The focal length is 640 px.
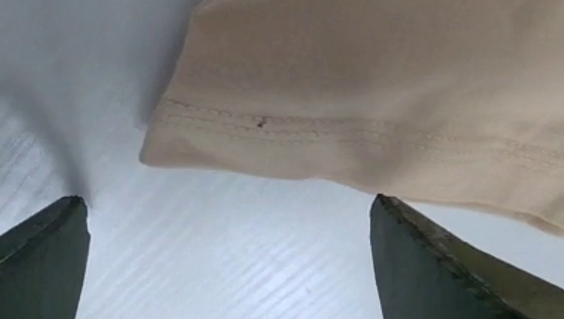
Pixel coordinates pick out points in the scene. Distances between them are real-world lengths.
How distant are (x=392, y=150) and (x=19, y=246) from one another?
9.2 cm

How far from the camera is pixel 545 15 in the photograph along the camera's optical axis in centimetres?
14.2

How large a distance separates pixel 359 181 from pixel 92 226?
69mm

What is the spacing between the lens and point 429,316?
10.7 cm

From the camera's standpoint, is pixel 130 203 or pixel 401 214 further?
pixel 130 203

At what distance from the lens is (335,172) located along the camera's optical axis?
16.1 cm

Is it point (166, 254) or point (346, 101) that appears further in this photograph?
point (166, 254)

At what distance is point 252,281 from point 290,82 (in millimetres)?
70

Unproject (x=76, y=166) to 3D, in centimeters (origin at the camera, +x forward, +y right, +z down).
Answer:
(14.3, -4.8, 0.2)

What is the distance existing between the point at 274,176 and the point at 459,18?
57 millimetres

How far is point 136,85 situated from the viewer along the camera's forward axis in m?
0.13

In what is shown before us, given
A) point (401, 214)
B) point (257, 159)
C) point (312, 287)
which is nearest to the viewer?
point (401, 214)

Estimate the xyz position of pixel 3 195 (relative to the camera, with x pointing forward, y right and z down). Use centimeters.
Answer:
(14.4, -6.6, 0.9)

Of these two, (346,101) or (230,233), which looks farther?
(230,233)

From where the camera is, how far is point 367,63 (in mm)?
140

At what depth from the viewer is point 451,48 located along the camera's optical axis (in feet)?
0.47

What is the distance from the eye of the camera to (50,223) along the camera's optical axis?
0.389ft

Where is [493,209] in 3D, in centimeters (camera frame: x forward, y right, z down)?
(18.3, 5.9, 1.4)

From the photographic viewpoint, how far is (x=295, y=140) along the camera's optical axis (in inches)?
5.92

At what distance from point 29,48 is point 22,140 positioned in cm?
2.4

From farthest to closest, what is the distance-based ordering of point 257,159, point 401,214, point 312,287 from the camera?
point 312,287
point 257,159
point 401,214

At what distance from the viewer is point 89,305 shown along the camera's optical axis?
0.582 ft
